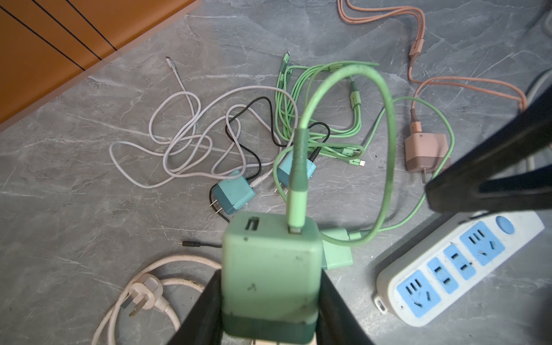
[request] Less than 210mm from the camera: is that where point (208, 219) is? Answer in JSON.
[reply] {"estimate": false}
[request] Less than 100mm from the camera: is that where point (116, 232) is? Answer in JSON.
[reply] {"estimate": false}
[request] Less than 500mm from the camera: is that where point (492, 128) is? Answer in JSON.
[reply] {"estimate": true}
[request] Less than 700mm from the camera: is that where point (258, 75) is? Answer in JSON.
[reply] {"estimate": true}
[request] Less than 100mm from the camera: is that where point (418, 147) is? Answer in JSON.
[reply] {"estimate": false}
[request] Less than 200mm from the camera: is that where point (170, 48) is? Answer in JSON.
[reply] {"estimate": false}
